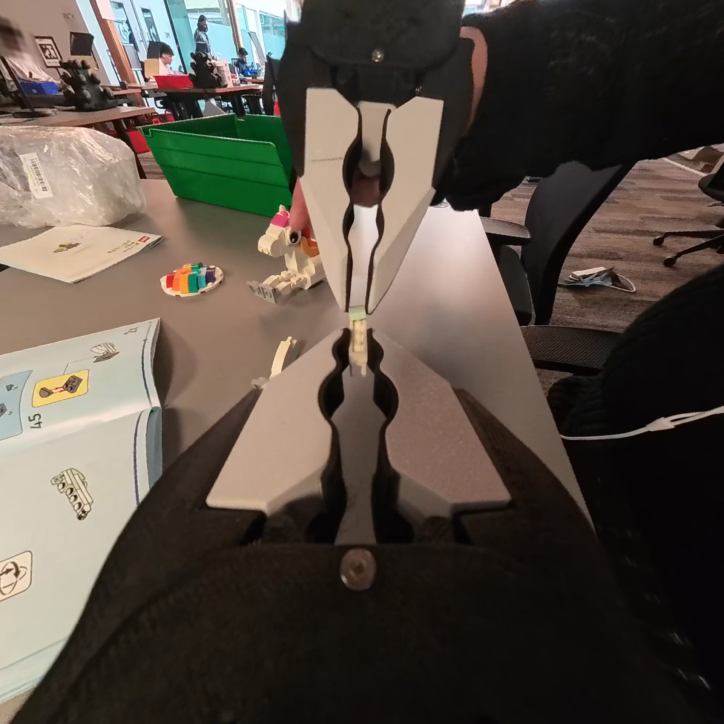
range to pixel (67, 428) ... 19.7 centimeters
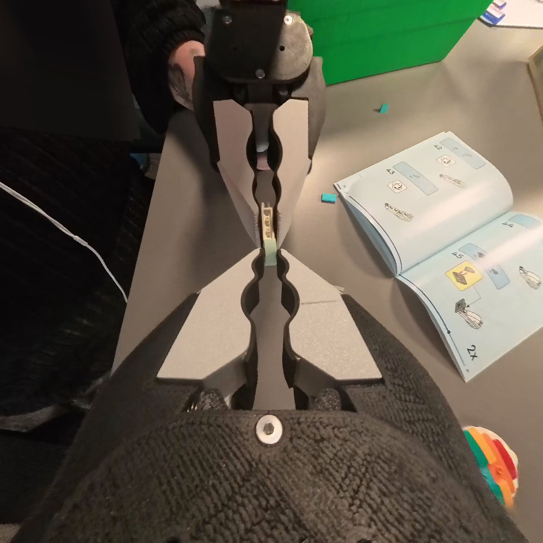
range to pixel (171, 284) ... 23.2 centimeters
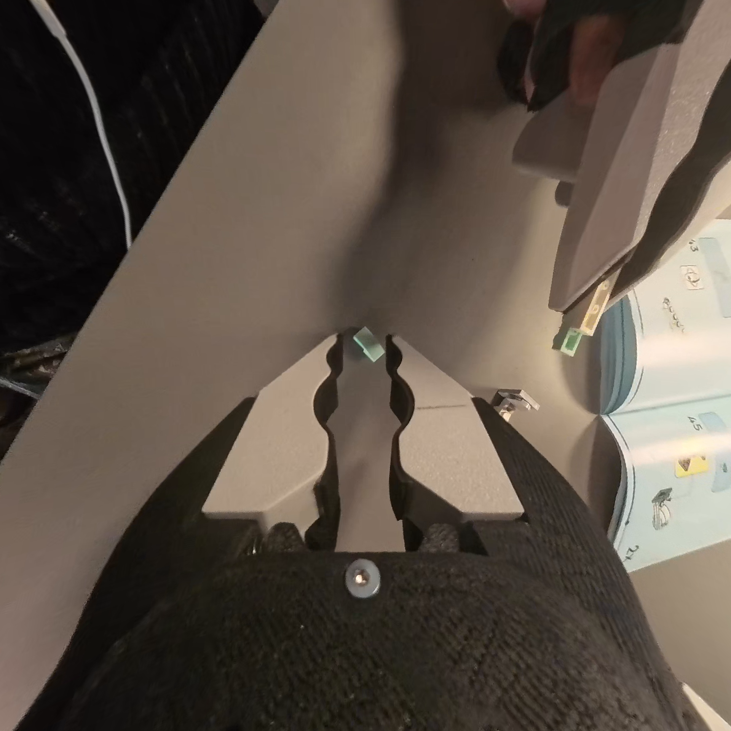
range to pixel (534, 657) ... 4.2 centimeters
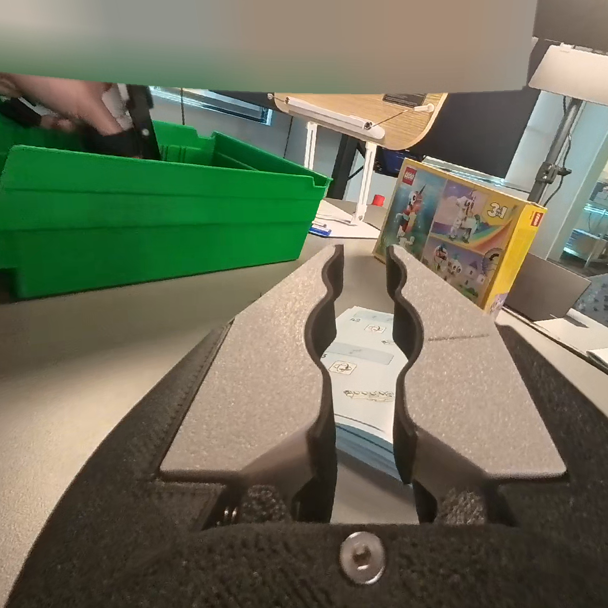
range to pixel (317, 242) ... 55.4 centimeters
